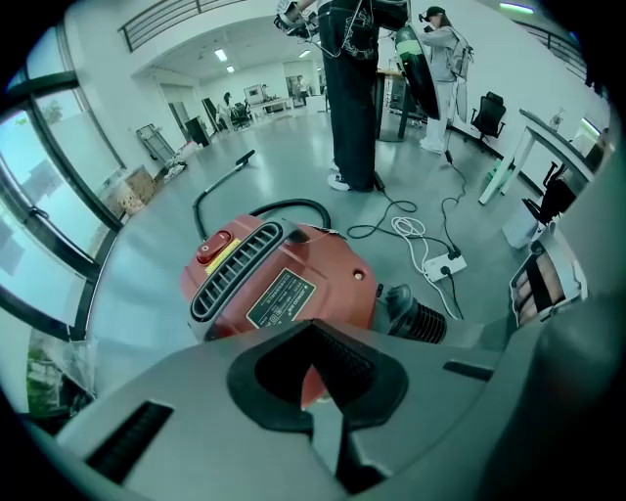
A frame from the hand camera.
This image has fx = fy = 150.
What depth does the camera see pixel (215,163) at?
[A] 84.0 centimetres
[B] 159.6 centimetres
B

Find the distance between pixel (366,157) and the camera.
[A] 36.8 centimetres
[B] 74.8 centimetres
B

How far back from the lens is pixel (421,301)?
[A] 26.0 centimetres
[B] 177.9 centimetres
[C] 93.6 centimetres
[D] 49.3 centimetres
D

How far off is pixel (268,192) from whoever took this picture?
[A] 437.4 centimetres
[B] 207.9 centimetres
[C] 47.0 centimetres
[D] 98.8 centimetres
D

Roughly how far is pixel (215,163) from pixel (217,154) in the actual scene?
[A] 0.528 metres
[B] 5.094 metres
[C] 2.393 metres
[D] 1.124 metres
A

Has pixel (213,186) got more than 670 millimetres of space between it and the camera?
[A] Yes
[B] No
A

